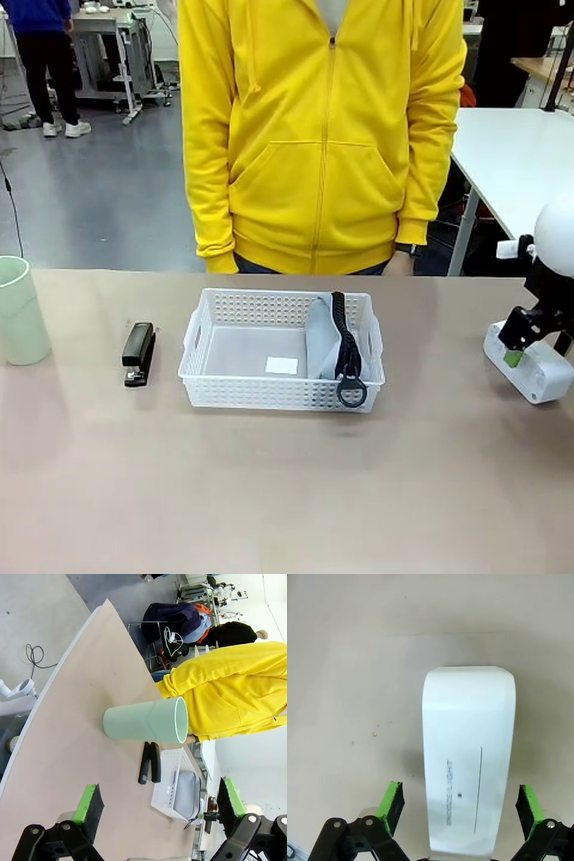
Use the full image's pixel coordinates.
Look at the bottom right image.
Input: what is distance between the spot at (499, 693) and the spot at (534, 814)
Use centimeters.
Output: Around 6.6 centimeters.
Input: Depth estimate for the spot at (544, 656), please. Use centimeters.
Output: Around 14.1 centimeters.
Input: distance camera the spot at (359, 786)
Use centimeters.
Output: Around 22.4 centimeters.
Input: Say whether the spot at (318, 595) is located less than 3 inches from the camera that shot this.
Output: Nope.
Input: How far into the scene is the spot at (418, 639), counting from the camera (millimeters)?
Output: Around 160 millimeters.
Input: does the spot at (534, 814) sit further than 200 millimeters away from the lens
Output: Nope.
